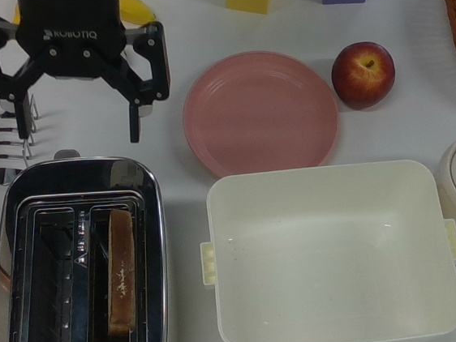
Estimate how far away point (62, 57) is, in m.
0.565
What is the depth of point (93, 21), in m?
0.528
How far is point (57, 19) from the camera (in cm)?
51.8
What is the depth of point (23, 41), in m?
0.556
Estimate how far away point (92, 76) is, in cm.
57.8
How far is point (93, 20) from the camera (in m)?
0.528
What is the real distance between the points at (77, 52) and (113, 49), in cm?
2.8
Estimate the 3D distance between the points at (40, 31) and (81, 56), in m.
0.036
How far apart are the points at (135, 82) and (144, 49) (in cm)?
4.3
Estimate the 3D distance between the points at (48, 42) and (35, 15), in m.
0.037
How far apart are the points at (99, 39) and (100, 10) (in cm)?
3.4
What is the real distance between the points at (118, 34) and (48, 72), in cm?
6.6
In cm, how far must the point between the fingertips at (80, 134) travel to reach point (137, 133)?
5.0
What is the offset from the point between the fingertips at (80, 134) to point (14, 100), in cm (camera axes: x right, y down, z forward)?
-4.6, -2.6, -3.6
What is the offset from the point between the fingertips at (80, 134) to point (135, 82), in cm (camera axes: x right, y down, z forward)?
5.0, -4.2, -2.0
